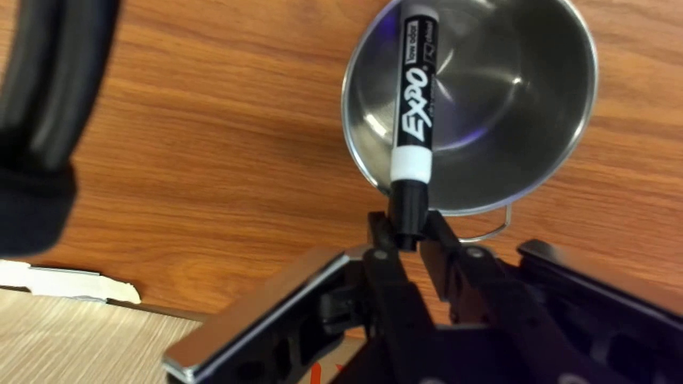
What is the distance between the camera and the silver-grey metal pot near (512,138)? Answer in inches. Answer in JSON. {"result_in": 7.6}
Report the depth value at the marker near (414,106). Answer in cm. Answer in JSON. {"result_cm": 16.1}
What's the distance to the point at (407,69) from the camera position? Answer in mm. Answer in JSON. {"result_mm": 164}
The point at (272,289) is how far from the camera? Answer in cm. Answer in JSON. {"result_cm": 10.9}
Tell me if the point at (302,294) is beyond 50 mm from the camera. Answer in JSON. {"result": true}
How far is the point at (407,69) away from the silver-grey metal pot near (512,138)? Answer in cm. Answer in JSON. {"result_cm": 6.9}
